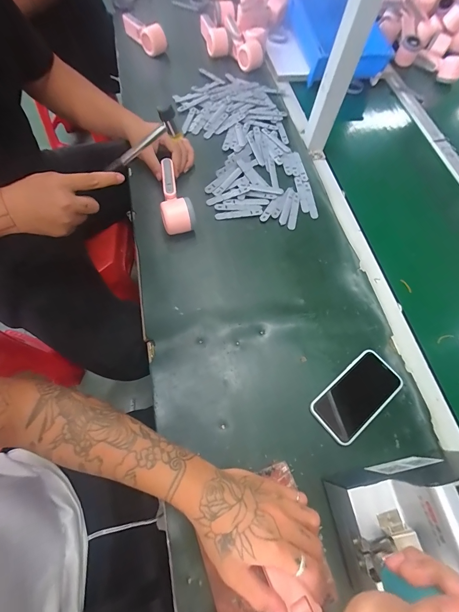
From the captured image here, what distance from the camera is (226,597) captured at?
310 mm

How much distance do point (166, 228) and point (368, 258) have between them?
390 millimetres

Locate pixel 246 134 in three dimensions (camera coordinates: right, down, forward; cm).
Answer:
(4.0, -39.9, 67.5)

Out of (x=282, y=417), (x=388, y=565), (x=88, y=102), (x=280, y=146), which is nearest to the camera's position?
(x=388, y=565)

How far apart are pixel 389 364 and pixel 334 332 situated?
96 millimetres

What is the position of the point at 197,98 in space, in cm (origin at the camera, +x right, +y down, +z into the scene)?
(-7.8, -50.9, 71.1)

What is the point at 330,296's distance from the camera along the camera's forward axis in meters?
0.519

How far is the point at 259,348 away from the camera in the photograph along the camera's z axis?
477 mm

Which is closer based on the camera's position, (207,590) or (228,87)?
(207,590)

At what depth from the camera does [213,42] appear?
76.4 cm

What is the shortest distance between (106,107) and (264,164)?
33.5cm

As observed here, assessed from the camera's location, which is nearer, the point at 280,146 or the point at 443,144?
the point at 280,146

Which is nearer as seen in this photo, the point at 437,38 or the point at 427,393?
the point at 427,393

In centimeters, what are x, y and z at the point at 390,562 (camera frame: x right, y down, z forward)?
(13.2, 21.0, 23.6)

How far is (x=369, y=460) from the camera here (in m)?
0.408

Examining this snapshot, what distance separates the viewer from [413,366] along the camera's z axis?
0.479 m

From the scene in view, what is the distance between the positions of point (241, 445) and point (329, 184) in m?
0.557

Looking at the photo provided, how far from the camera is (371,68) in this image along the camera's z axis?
30.10 inches

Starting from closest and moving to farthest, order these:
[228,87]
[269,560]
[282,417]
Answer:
[269,560], [282,417], [228,87]

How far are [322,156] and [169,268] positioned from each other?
45.2 centimetres

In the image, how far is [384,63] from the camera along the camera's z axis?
76.5 centimetres

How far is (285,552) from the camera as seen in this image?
0.274 metres

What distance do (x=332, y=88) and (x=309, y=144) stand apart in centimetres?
11.3
